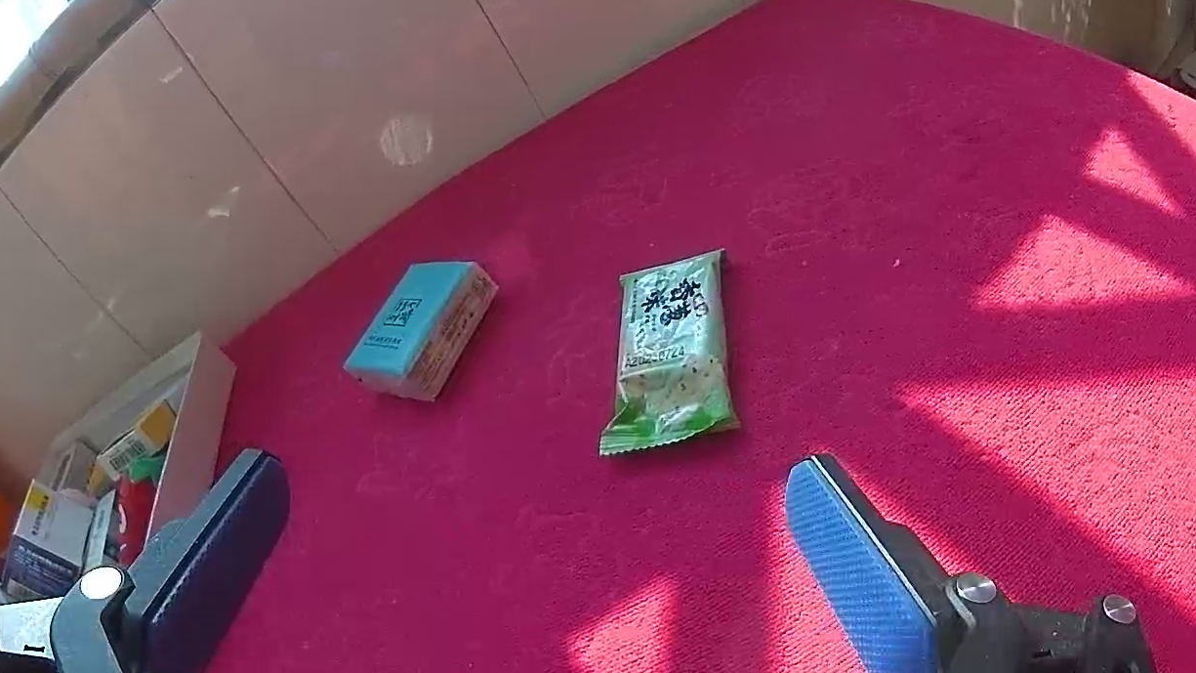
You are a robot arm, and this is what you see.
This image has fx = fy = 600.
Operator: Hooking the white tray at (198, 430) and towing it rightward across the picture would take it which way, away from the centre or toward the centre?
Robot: Toward the centre.
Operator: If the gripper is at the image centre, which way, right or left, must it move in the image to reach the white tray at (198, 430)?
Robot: Left.
